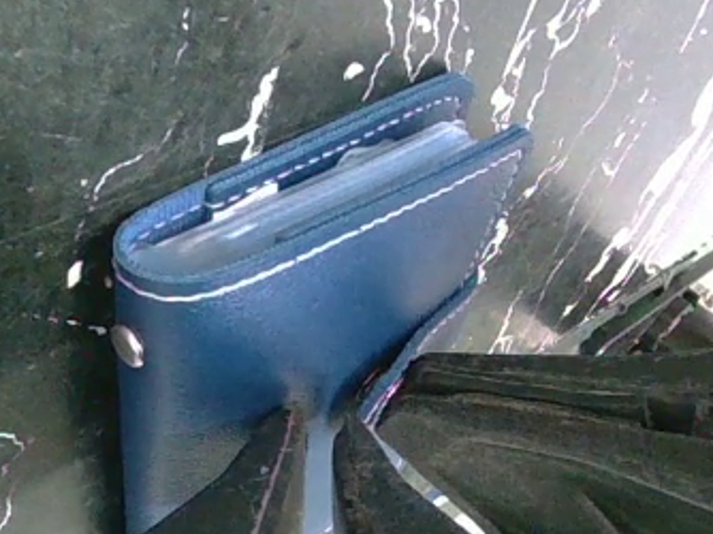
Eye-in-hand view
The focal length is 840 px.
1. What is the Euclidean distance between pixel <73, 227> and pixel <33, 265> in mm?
7
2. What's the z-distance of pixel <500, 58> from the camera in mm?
159
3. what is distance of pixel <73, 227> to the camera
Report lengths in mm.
102
